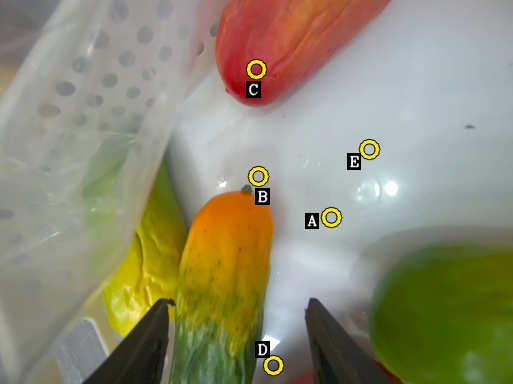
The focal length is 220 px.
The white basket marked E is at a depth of 0.12 meters.
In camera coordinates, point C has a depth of 0.10 meters.
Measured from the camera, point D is 0.14 meters away.
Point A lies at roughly 0.13 meters from the camera.
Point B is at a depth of 0.14 meters.
